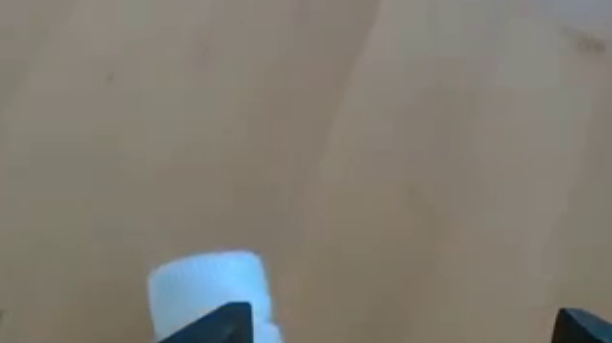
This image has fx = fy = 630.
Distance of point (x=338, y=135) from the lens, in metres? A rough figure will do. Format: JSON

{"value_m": 0.22}

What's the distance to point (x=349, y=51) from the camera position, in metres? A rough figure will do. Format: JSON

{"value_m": 0.23}

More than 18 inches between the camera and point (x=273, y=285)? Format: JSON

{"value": false}

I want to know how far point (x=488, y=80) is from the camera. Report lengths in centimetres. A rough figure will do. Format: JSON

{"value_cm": 24}

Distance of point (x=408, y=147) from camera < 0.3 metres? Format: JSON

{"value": true}

